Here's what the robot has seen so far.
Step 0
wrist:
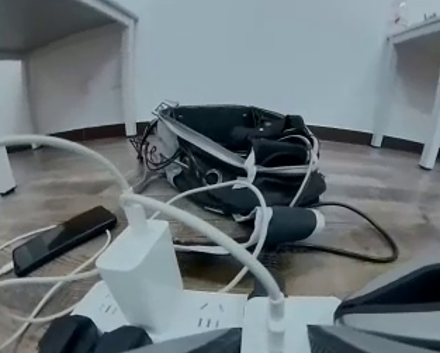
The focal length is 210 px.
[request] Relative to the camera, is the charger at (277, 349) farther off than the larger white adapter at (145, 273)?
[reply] No
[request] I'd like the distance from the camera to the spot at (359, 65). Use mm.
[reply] About 1132 millimeters
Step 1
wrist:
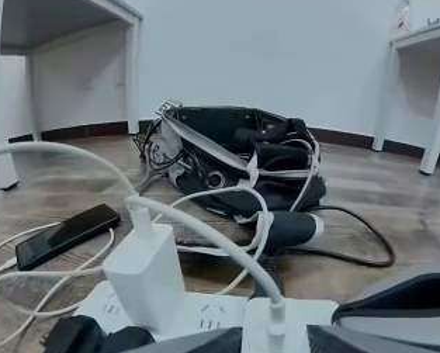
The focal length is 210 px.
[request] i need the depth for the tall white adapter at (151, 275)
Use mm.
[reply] About 116 millimeters
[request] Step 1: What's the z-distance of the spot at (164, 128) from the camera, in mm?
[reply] About 513 millimeters
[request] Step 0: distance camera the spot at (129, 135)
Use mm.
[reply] About 1446 millimeters
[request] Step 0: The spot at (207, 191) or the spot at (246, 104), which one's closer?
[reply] The spot at (207, 191)
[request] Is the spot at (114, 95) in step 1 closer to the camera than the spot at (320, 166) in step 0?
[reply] No
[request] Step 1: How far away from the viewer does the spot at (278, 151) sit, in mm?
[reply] About 342 millimeters
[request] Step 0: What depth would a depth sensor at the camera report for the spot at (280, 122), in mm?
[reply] About 536 millimeters
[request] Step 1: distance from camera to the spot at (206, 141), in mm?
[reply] About 360 millimeters
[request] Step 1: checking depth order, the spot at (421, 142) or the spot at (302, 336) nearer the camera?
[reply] The spot at (302, 336)
